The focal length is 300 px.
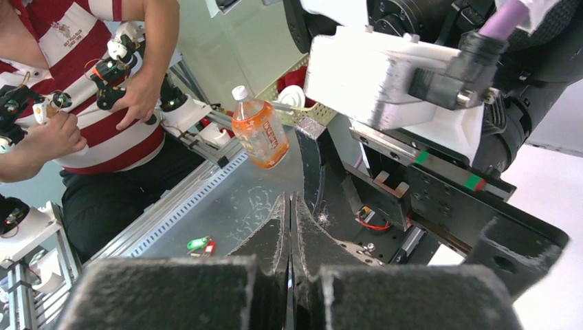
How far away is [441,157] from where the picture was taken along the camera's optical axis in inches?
5.42

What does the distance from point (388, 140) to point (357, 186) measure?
6.2cm

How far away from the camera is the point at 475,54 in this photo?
97mm

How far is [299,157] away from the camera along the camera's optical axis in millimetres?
714

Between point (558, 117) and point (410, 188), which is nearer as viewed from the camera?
point (410, 188)

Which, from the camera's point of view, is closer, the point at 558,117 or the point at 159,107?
the point at 558,117

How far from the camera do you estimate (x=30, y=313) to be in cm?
63.3

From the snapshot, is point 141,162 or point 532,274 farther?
point 141,162

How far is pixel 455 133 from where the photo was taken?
0.432 ft

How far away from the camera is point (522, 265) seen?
96mm

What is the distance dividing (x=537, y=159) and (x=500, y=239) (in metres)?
0.55

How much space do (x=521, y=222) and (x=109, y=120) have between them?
3.078ft

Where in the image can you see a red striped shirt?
[89, 103]

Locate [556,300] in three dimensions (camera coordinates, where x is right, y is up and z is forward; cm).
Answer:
(33.2, -17.1, 37.1)

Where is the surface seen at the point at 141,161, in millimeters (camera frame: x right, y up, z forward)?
(-479, 12, 926)

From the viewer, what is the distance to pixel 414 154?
0.464 ft

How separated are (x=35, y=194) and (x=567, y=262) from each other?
1315mm

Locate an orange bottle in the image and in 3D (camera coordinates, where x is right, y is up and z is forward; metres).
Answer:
[260,135], at (-0.074, 0.066, 0.649)

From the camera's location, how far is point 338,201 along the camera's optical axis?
204 mm
